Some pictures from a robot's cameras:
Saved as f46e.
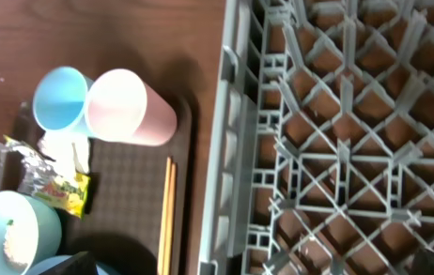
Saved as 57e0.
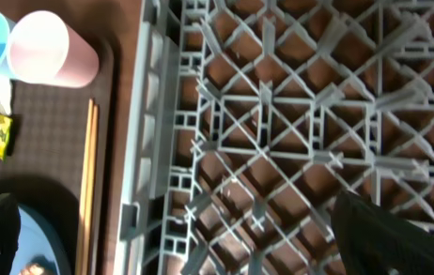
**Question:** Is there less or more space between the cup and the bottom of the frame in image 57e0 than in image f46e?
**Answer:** more

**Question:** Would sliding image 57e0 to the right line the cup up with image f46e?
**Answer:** yes

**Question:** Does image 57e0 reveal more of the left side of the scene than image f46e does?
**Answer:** no

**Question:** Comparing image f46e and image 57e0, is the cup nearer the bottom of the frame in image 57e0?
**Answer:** no

